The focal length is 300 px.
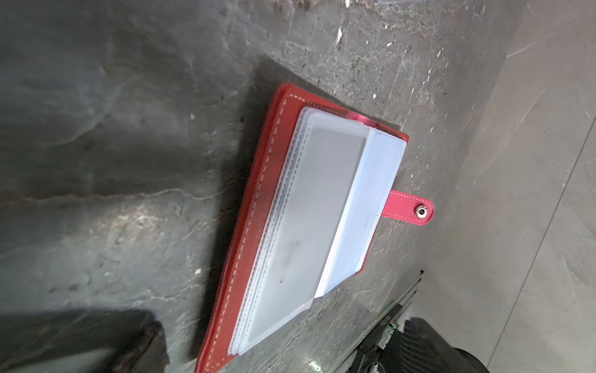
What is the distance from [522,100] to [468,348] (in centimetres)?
51.7

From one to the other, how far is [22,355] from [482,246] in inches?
30.97

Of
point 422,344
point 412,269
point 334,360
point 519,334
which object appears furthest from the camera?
point 519,334

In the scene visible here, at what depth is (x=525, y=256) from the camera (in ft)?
2.153

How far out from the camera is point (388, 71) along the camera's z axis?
0.170m

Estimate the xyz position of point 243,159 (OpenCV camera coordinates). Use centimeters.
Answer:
(-1.8, -0.9, 10.1)

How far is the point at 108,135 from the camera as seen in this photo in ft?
0.210

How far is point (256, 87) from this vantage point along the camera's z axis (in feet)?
0.307

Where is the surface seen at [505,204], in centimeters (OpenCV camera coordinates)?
(44.5, 3.4, 67.5)

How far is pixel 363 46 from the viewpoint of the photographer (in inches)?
5.40

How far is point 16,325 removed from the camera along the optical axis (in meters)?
0.064

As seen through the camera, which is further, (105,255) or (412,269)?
(412,269)

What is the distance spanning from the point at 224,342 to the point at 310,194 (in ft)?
0.202

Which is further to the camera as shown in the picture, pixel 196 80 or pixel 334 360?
pixel 334 360

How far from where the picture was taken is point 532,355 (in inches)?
25.64

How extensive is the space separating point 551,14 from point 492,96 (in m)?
0.183

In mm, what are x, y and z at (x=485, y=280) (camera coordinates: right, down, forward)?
(406, 187, 692)

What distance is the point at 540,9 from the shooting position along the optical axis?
643 millimetres

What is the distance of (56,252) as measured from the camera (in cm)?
6.4

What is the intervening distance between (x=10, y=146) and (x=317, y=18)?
0.093m

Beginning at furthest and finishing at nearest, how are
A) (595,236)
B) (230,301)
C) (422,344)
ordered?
(595,236) > (230,301) > (422,344)

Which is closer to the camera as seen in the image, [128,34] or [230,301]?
[128,34]

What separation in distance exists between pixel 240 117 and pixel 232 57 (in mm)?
17
